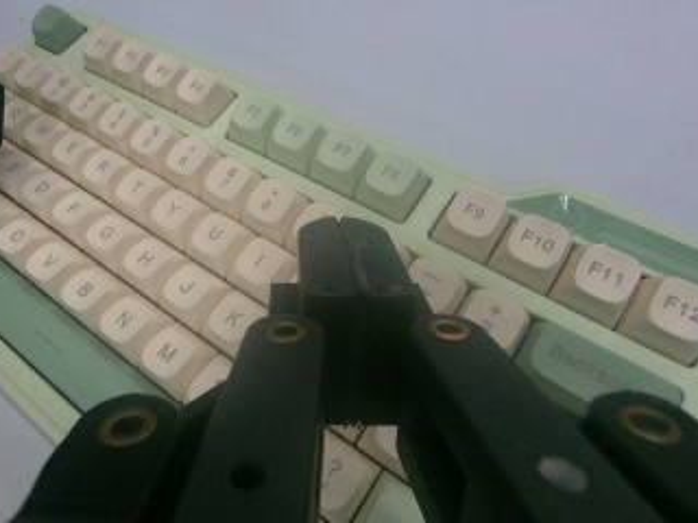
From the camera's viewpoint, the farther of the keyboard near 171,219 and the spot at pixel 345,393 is the keyboard near 171,219.
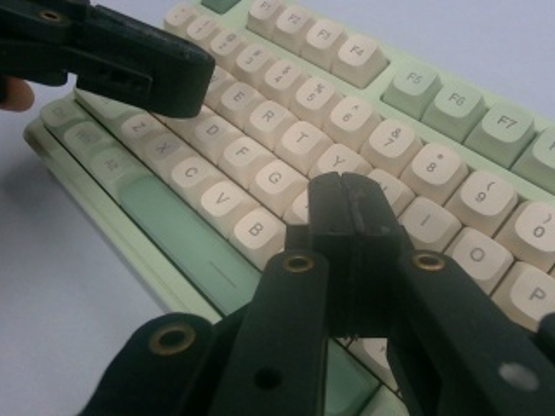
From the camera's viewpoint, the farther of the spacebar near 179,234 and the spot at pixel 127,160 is the spot at pixel 127,160.
